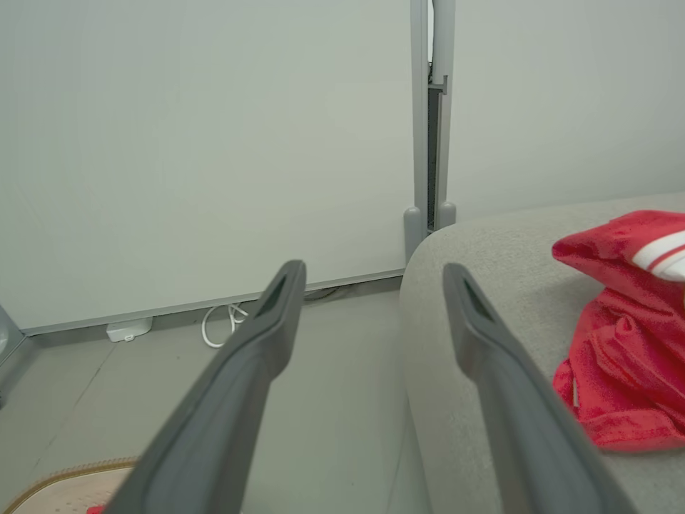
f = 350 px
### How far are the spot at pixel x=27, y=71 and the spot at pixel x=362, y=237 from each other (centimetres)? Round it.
65

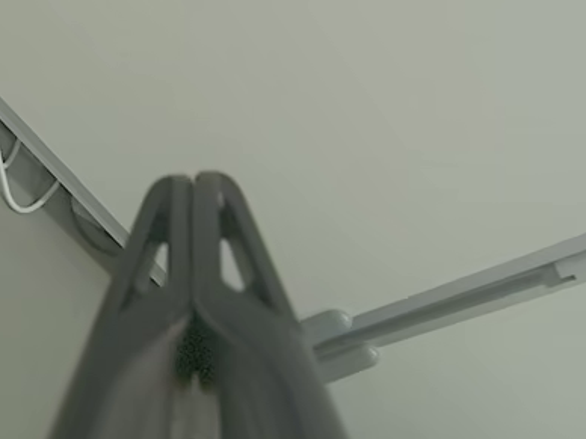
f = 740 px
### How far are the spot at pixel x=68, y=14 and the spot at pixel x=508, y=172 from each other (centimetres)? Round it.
50

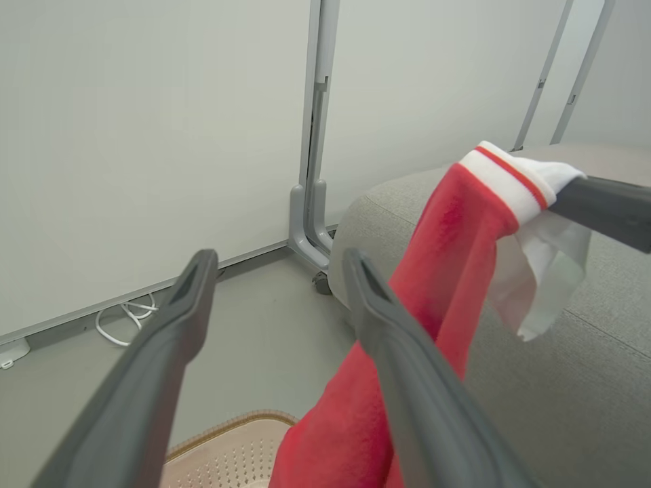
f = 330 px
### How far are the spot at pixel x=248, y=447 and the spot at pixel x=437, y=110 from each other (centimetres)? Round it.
106

